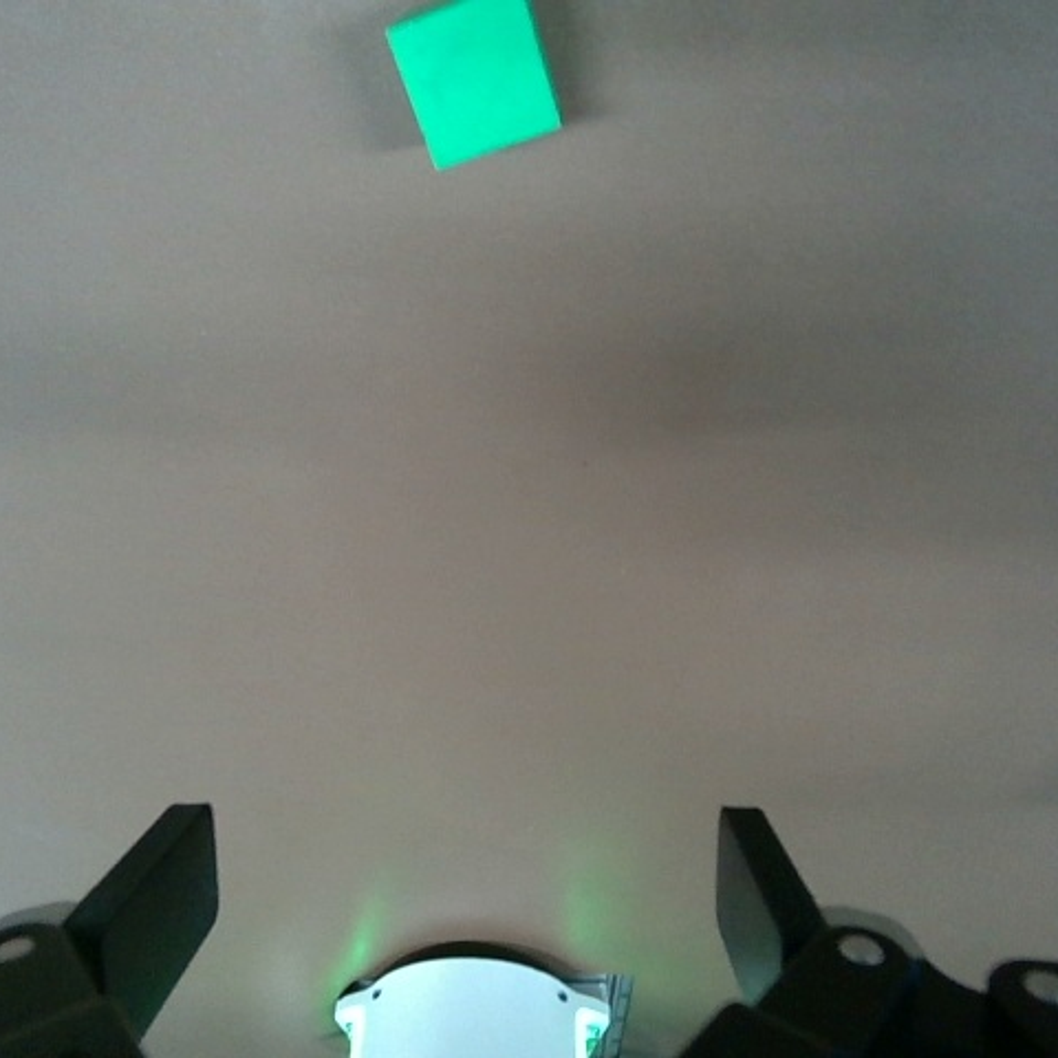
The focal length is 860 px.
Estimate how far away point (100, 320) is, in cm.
28.8
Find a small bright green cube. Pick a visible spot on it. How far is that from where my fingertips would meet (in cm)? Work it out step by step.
Where the fingertips would meet: at (467, 860), depth ≈ 16.4 cm
Small bright green cube: at (468, 56), depth ≈ 20.7 cm
Forward = object depth − fingertip depth = 20.7 − 16.4 = 4.3 cm
Right of the fingertips ≈ -0.3 cm
Down from the fingertips ≈ -18.0 cm
Distance = √(forward² + right² + down²) = √(4.3² + (-0.3)² + (-18.0)²) = 18.5 cm
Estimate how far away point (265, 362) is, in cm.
29.6
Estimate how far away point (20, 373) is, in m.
0.301
